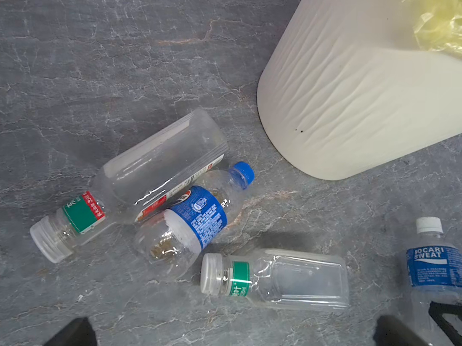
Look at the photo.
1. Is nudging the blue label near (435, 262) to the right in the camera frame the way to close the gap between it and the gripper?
no
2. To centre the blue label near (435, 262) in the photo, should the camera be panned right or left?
right
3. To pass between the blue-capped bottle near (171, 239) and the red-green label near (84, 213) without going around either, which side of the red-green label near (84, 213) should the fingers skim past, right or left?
right
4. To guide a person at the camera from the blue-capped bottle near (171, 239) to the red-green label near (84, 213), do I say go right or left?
left
